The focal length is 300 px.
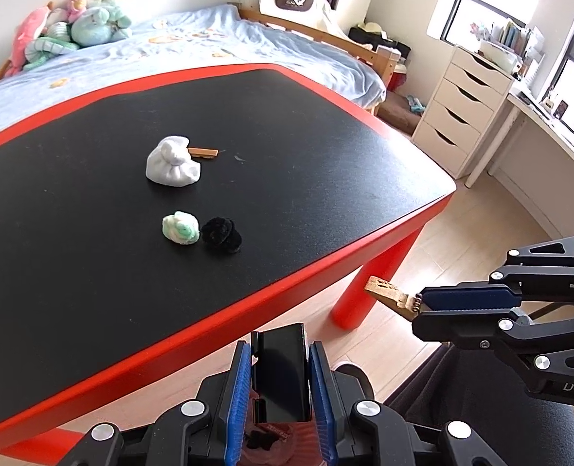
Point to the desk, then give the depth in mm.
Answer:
(160, 334), 188 mm

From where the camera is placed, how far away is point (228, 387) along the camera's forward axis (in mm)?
83

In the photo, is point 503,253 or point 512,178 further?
point 512,178

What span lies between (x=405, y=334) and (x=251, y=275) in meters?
0.680

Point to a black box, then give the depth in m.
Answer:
(280, 378), 0.109 m

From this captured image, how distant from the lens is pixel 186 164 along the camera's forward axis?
0.928ft

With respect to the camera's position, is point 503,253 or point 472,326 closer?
point 472,326

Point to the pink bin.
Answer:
[277, 465]

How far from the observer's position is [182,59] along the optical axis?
788 mm

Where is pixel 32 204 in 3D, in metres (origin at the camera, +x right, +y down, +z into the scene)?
(-0.278, -0.046, 0.243)

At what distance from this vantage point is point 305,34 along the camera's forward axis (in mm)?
1136

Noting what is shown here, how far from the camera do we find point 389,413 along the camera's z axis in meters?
0.068

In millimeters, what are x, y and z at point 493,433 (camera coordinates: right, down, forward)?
(185, 165, 171)

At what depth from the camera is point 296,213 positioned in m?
0.294

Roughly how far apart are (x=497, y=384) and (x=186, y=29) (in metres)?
1.617

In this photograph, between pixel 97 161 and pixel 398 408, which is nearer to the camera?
pixel 97 161

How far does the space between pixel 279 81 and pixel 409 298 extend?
1.740 feet

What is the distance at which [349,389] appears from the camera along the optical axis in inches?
3.27

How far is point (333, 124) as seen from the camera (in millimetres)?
450

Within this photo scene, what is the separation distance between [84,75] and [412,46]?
210.1 centimetres
